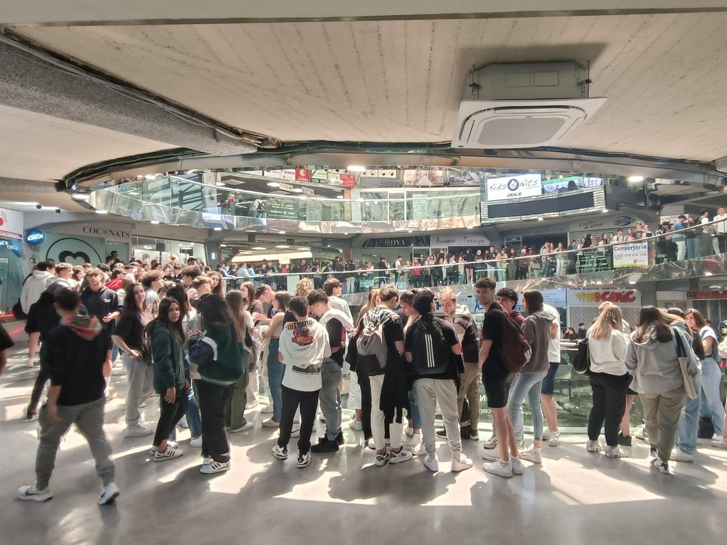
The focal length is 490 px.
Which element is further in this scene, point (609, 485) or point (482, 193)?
point (482, 193)

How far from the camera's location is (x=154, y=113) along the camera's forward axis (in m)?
4.06

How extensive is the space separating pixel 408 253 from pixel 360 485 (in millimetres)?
25359

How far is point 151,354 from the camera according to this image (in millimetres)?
4899

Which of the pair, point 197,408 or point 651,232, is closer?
point 197,408

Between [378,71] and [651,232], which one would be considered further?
[651,232]

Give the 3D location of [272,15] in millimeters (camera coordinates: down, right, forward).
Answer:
(-1168, -405, 2228)

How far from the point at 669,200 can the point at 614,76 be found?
20860 millimetres

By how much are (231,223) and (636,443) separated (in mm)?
19116

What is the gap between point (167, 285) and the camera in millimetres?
6600

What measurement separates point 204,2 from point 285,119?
214cm

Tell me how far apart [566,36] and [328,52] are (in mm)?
1379

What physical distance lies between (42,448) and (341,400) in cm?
358

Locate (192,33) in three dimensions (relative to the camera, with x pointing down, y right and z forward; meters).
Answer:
(-1.29, -0.91, 2.69)

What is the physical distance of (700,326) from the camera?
5.43 m

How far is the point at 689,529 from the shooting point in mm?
3294

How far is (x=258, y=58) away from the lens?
3.01 m

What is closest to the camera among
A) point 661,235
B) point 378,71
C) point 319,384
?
point 378,71

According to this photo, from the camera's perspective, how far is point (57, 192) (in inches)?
310

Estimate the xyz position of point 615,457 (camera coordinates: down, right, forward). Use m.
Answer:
(1.88, 2.57, 4.81)

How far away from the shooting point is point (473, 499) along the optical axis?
3881 mm

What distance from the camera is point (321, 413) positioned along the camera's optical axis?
18.8 ft

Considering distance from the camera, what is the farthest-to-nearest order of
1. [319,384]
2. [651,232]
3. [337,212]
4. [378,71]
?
[337,212] > [651,232] > [319,384] > [378,71]
